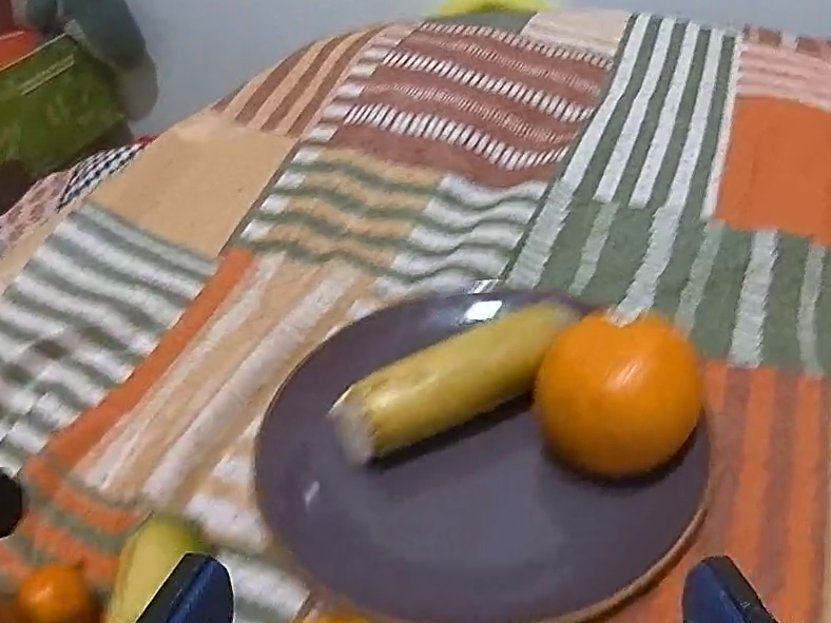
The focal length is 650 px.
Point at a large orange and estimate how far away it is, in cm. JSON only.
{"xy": [616, 396], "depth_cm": 23.2}
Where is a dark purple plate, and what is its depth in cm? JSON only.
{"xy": [469, 539], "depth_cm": 24.3}
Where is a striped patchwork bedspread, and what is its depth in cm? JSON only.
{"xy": [750, 187], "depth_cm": 39.0}
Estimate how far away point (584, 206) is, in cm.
39.9
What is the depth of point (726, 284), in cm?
34.7
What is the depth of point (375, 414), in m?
0.26
